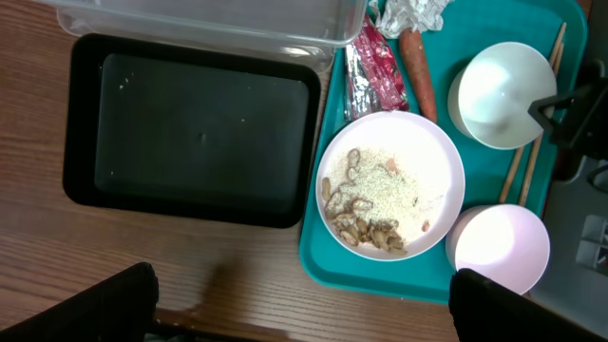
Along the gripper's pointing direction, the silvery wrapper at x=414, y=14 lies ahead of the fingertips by 32.2 cm.
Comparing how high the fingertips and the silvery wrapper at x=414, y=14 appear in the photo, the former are lower.
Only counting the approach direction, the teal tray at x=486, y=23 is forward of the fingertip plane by 35.9 cm.
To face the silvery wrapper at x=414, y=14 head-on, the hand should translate 12.5 cm to the right and 7.9 cm up.
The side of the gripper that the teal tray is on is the right.
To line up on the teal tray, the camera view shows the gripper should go up.
